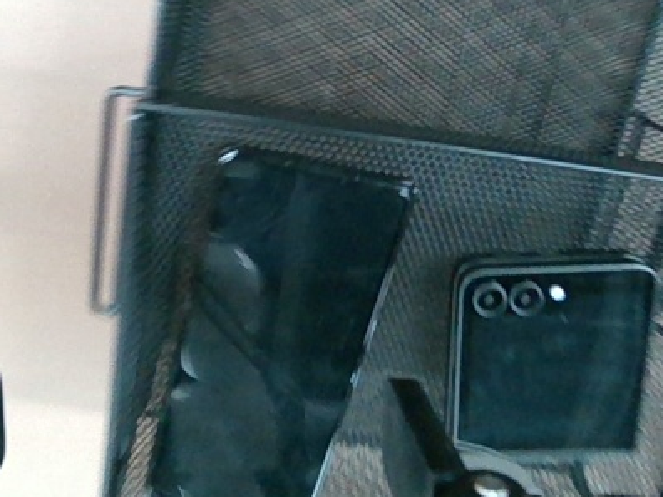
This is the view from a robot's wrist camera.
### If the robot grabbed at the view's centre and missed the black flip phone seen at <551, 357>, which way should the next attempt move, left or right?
right

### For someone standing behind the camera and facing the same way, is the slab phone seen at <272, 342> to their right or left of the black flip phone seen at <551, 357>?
left

